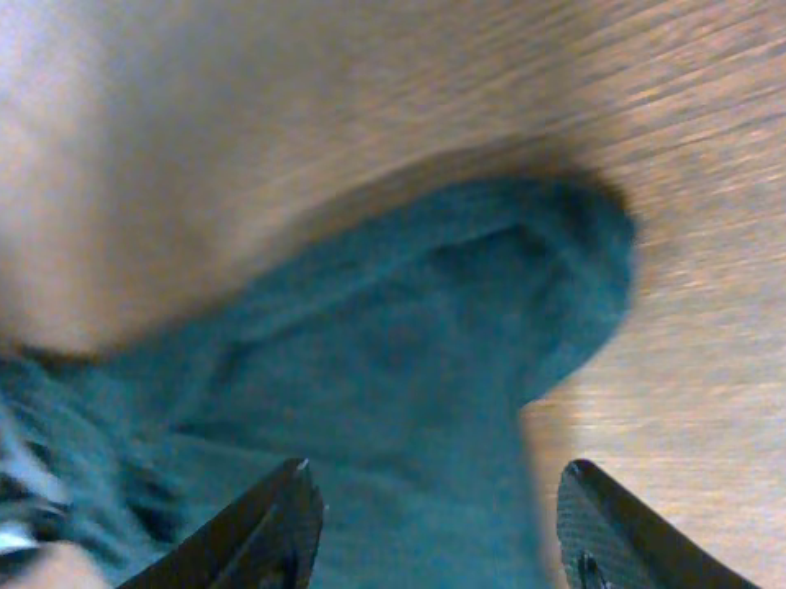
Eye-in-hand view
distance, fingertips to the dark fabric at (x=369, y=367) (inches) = 4.7
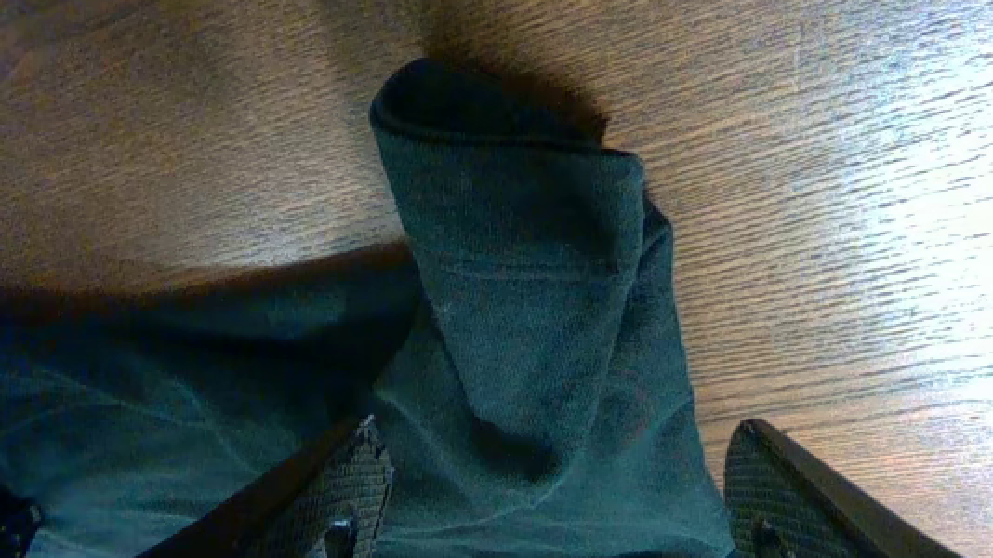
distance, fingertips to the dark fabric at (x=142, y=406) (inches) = 6.0
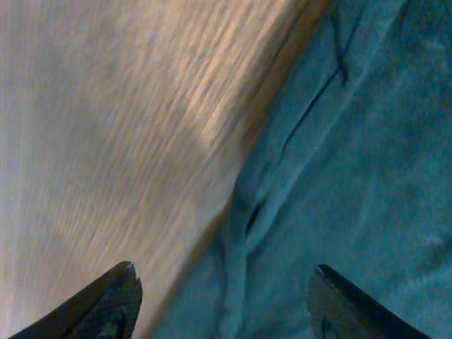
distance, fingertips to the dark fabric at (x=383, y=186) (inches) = 2.9
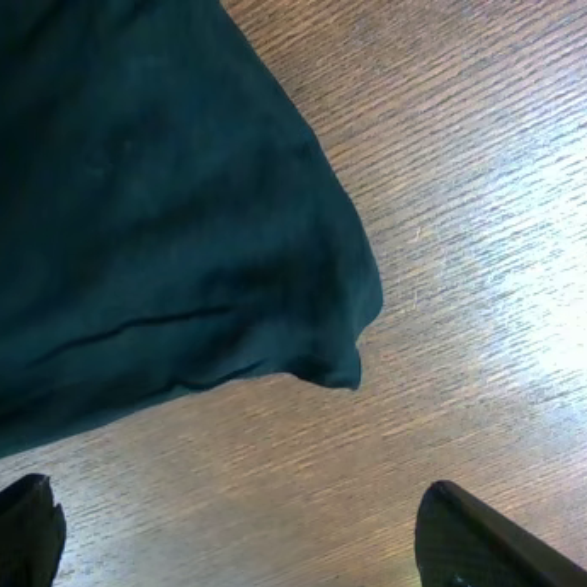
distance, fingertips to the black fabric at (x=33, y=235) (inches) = 4.7
